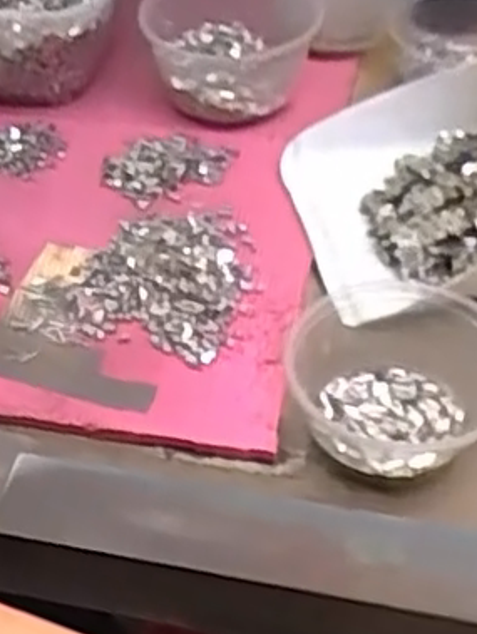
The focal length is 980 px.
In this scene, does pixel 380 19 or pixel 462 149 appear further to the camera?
pixel 380 19

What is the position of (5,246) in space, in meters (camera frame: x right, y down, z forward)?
(-0.139, -0.042, 0.593)

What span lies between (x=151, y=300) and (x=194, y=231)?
60 millimetres

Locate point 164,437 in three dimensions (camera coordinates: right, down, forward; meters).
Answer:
(-0.037, 0.061, 0.495)

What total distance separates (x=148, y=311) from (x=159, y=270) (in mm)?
29

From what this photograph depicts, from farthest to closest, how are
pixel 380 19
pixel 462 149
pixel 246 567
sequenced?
1. pixel 380 19
2. pixel 462 149
3. pixel 246 567

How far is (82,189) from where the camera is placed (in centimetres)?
63.6

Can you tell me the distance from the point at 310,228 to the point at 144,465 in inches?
7.66

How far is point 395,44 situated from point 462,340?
283mm

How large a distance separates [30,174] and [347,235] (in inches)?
8.03

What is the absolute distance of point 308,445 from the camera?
1.621 ft

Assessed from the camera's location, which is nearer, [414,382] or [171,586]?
[171,586]

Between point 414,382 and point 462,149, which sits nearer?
point 414,382

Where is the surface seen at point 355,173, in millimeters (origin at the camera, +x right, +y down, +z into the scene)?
(69, -84, 636)

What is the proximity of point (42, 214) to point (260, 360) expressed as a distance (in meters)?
0.179

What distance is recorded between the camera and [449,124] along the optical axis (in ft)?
2.111

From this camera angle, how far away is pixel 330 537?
0.454m

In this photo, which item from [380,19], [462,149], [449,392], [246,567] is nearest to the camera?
[246,567]

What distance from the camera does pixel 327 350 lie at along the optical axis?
0.551 meters

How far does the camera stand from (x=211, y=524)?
46.0 centimetres

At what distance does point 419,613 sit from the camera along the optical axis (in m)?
0.432

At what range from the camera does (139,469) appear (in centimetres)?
49.0

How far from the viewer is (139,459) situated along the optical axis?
0.497 m
